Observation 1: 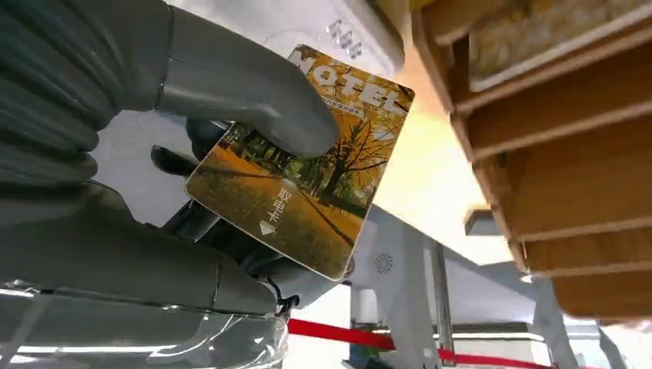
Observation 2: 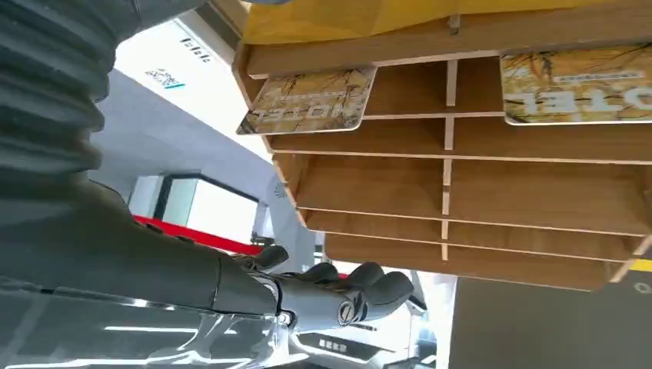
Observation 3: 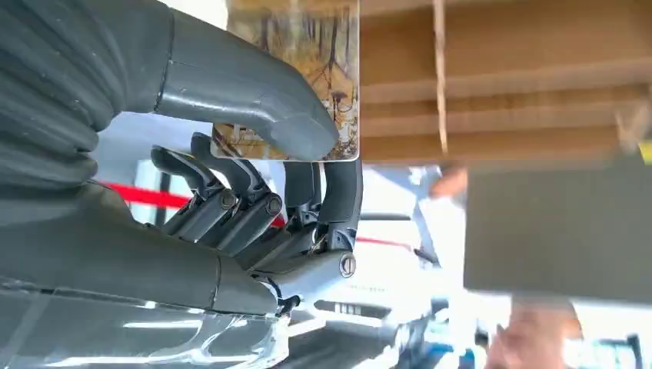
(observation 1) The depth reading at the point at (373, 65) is 164 millimeters.
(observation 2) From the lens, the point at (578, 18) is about 102 millimeters away.
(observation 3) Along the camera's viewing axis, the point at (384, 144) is 257 millimeters out.
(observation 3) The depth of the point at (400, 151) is 253 millimeters.
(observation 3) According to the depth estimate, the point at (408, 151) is 251 millimeters from the camera.
